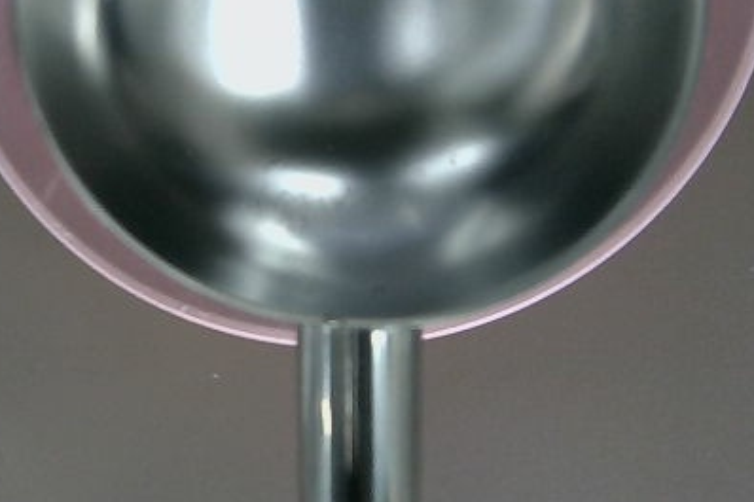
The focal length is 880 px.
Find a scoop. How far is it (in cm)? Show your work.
Pixel: (360, 95)
Edges: (78, 189), (643, 189)
Span in the image = 643 - 78 = 565 px
True span: about 8.0 cm
Distance from the camera = focal length * true span / span in the image = 880 * 8.0 / 565 = 12.5 cm
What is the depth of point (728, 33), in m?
0.207
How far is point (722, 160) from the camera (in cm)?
28.4
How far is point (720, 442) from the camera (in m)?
0.280
